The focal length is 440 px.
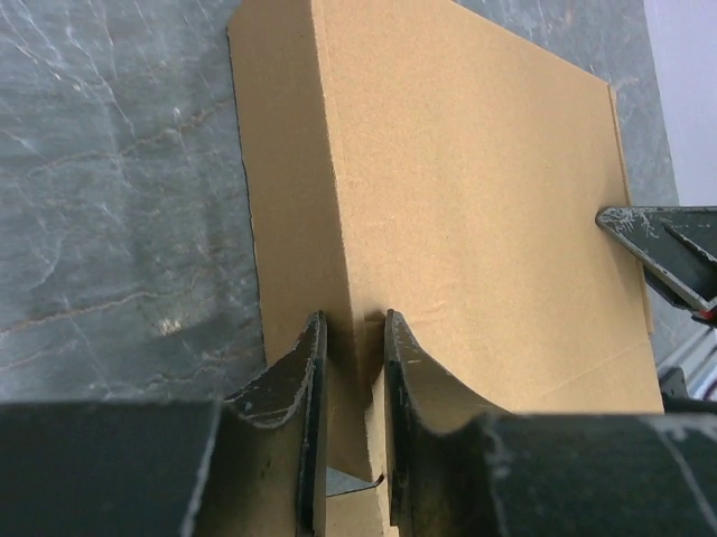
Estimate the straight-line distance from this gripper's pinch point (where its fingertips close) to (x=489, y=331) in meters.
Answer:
0.063

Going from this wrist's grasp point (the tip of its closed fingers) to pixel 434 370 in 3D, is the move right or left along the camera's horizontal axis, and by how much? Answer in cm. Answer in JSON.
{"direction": "right", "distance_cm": 1.7}

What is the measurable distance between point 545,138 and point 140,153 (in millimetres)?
197

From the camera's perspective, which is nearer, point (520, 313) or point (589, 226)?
point (520, 313)

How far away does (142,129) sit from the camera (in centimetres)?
16.0

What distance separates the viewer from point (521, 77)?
0.229m

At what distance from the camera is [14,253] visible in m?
0.132

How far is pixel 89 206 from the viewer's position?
0.481 feet

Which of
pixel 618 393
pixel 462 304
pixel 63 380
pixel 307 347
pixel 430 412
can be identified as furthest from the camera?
pixel 618 393

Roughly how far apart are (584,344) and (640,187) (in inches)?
14.47

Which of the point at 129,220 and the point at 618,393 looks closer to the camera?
the point at 129,220

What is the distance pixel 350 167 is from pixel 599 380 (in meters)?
0.189

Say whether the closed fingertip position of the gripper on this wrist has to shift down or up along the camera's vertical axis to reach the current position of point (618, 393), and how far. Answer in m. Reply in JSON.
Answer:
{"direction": "down", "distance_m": 0.053}

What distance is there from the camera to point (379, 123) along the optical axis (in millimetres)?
158

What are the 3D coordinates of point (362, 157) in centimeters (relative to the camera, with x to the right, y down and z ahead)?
(-0.1, -3.9, 15.2)

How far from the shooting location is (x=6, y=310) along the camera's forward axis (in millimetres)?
130

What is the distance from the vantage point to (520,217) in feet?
0.693

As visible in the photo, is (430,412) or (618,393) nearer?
(430,412)

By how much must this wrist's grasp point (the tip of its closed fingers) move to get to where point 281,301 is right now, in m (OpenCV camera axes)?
(-0.030, -0.006, 0.019)

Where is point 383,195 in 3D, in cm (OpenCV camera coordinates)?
(0.7, -2.6, 15.5)

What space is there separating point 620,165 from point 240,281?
10.65 inches

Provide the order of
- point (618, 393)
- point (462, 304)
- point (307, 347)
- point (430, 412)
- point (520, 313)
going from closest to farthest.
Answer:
1. point (430, 412)
2. point (307, 347)
3. point (462, 304)
4. point (520, 313)
5. point (618, 393)

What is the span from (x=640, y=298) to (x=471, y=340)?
19.0 cm

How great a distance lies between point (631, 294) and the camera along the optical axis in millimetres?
286

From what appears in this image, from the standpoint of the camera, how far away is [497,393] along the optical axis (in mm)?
180

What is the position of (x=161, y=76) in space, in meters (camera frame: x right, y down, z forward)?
(-0.078, -0.074, 0.167)

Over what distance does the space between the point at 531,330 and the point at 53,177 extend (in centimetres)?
19.8
